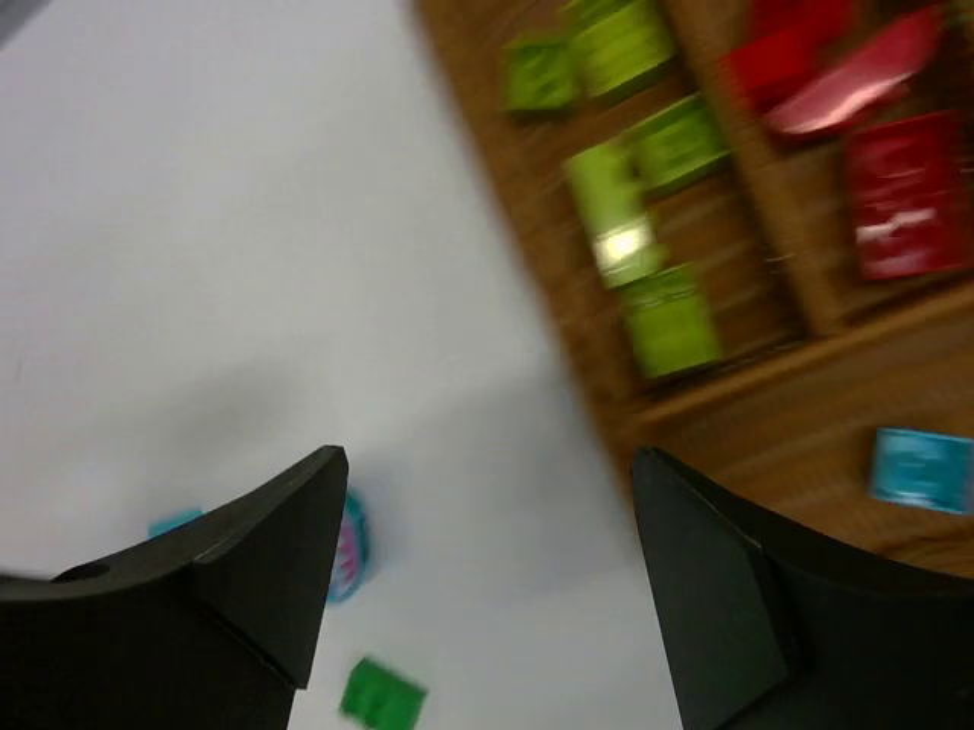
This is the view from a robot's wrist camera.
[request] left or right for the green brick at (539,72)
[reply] right
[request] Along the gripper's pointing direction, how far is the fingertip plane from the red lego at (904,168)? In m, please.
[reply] 0.140m
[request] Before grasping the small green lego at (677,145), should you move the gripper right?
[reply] yes
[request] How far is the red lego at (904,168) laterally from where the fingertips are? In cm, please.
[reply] 17.2cm right
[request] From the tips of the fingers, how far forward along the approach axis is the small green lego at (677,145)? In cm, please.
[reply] 17.6cm
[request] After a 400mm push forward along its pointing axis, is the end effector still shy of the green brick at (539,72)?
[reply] no
